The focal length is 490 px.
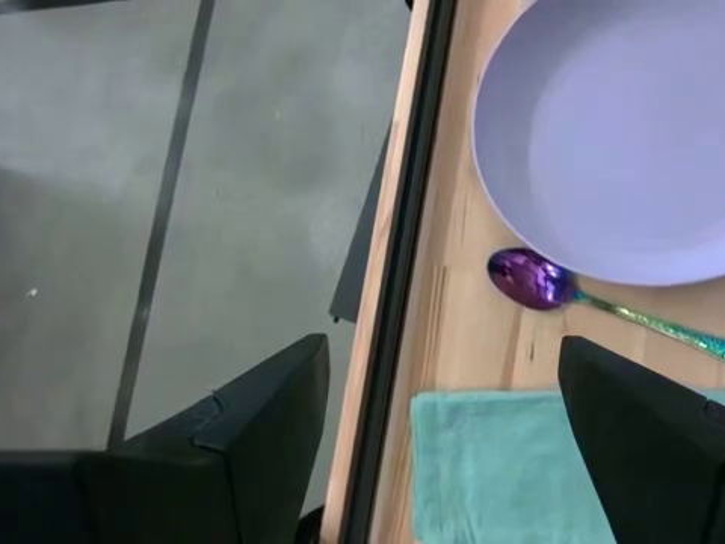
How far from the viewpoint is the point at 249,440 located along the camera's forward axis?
6.5 cm

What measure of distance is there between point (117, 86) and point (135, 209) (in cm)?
53.2

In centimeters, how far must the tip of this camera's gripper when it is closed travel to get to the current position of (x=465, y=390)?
29.0

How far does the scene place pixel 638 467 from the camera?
7.4cm

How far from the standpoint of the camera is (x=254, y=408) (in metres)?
0.071

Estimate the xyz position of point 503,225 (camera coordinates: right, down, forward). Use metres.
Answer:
(0.114, -0.037, 0.387)

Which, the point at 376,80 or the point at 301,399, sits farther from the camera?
the point at 376,80

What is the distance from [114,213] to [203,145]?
456 millimetres

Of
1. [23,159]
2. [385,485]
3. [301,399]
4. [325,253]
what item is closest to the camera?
[301,399]

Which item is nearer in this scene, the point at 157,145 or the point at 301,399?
the point at 301,399

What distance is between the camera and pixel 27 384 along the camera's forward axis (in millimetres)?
1979

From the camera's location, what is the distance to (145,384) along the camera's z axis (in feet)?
5.609

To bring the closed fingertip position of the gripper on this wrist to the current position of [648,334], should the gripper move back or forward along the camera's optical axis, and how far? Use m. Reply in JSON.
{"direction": "forward", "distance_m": 0.220}

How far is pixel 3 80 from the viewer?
2338 millimetres

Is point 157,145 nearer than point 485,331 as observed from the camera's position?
No

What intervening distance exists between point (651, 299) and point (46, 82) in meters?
2.566

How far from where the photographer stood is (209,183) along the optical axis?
67.24 inches

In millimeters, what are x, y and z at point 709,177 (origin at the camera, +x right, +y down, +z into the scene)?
(244, -67, 321)

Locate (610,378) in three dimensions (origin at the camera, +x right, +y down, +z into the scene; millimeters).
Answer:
(43, 19, 81)

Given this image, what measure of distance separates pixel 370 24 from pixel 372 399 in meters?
1.408

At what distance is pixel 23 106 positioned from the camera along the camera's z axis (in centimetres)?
224.8

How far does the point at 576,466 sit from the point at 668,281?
0.472 ft

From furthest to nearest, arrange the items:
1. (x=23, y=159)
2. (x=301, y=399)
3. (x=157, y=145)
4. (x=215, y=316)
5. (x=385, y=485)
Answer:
(x=23, y=159)
(x=157, y=145)
(x=215, y=316)
(x=385, y=485)
(x=301, y=399)

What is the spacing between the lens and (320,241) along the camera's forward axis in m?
1.478

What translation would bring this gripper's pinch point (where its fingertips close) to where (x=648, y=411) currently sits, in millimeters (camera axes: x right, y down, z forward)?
(24, 2, -37)

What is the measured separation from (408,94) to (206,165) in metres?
1.435

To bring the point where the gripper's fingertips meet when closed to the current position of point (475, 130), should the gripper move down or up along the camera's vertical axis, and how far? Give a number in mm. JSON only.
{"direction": "up", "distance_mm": 129}
